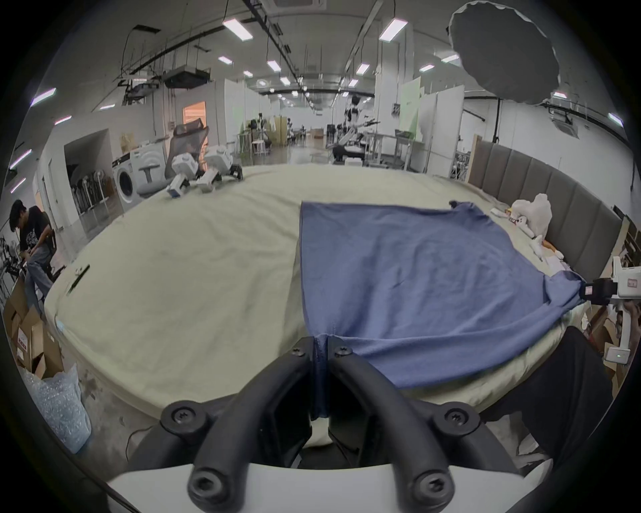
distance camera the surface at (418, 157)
3318 mm
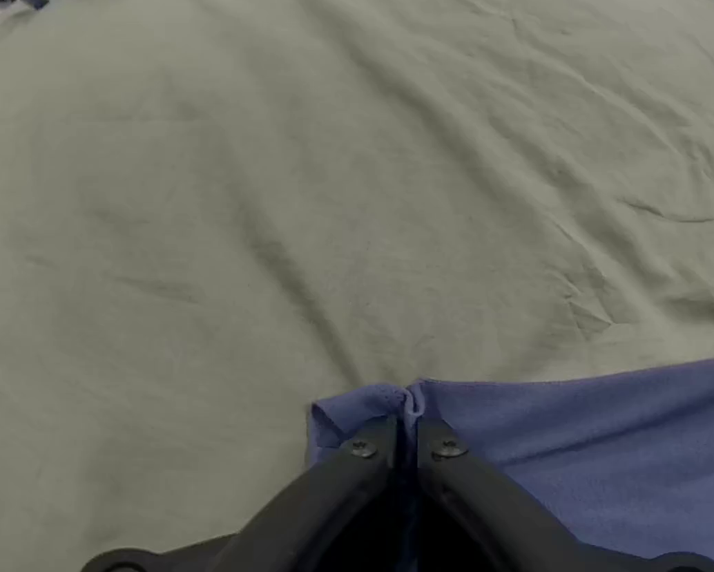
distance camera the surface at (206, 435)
99 mm
